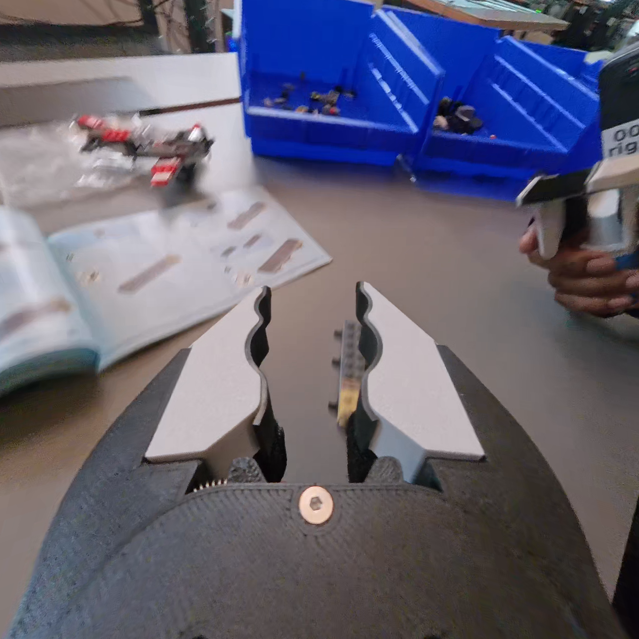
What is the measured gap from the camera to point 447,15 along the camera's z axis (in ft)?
4.335

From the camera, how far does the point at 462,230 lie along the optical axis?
1.078ft

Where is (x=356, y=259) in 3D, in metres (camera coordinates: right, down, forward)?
(0.036, -0.059, 0.271)

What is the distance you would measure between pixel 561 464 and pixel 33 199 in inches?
18.26

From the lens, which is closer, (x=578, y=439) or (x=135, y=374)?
(x=135, y=374)

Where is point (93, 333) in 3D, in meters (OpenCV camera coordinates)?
(-0.149, 0.009, 0.182)

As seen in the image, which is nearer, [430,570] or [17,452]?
[430,570]

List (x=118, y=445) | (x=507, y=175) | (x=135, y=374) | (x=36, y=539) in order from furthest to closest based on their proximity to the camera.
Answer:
1. (x=507, y=175)
2. (x=135, y=374)
3. (x=36, y=539)
4. (x=118, y=445)

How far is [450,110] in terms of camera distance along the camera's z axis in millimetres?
471

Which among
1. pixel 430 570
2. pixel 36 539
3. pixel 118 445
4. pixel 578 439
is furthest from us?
pixel 578 439

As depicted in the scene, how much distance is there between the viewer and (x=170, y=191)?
27.5 centimetres

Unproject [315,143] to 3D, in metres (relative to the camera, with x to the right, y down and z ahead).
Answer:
(-0.005, -0.205, 0.323)

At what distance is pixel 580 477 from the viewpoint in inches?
7.63

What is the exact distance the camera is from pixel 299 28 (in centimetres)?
43.6

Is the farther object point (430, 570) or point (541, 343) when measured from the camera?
point (541, 343)

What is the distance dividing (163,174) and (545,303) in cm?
39.2

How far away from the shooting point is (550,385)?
23.1cm

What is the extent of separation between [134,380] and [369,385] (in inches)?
6.47

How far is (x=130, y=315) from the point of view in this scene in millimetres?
194

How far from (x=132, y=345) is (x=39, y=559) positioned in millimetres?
106

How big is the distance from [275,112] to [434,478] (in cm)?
35.0

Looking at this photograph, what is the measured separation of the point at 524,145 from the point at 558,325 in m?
0.243

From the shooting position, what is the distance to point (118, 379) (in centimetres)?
17.4
